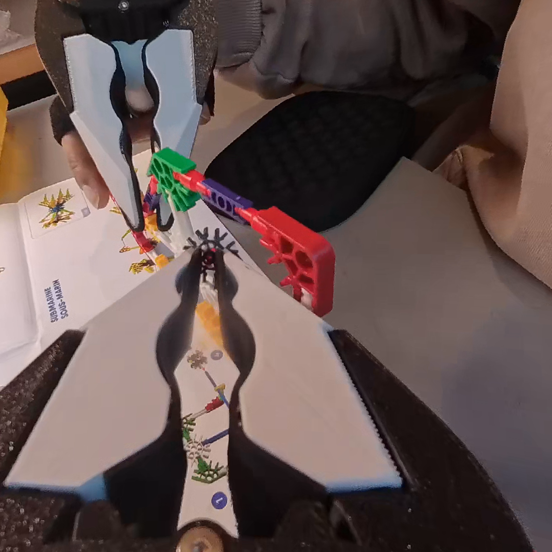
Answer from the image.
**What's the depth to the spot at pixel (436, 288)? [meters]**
I'd say 0.243 m.

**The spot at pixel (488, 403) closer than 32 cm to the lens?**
yep

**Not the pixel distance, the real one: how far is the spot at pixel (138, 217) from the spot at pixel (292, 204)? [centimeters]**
Somewhere around 12.0 cm.

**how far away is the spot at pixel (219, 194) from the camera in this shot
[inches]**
Estimated at 5.6 in.

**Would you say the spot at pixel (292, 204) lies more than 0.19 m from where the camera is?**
yep

